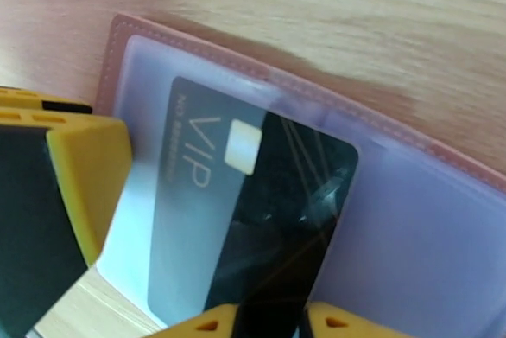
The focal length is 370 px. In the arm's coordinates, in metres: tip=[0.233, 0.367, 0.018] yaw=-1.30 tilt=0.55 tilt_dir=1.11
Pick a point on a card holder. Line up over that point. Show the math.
Card holder: pixel (445, 251)
Spot straight below the gripper: (277, 315)
Offset right in the image ~ 0.043 m
Offset up in the image ~ 0.020 m
Image right, in the arm's axes = (cos(yaw), sin(yaw)) = (cos(-1.30), sin(-1.30)) = (0.267, -0.964)
Image up, in the arm's axes = (-sin(yaw), cos(yaw)) = (0.964, 0.267)
Move = offset right * image right + offset up * image up = 0.043 * (0.267, -0.964) + 0.020 * (0.964, 0.267) = (0.031, -0.036) m
New position = tip + move = (0.233, 0.367) + (0.031, -0.036) = (0.264, 0.331) m
Length of the move = sqrt(0.031**2 + (-0.036)**2) = 0.048 m
Lined up to begin with (within 0.02 m)? 0.048 >= 0.02, so no
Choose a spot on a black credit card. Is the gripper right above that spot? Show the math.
Black credit card: pixel (254, 184)
Spot straight below the gripper: (277, 315)
Offset right in the image ~ -0.007 m
Offset up in the image ~ 0.036 m
Image right, in the arm's axes = (cos(yaw), sin(yaw)) = (cos(-1.30), sin(-1.30)) = (0.267, -0.964)
Image up, in the arm's axes = (-sin(yaw), cos(yaw)) = (0.964, 0.267)
Move = offset right * image right + offset up * image up = -0.007 * (0.267, -0.964) + 0.036 * (0.964, 0.267) = (0.033, 0.016) m
New position = tip + move = (0.233, 0.367) + (0.033, 0.016) = (0.266, 0.383) m
Length of the move = sqrt(0.033**2 + 0.016**2) = 0.037 m
Lined up (within 0.02 m)? 0.037 >= 0.02, so no
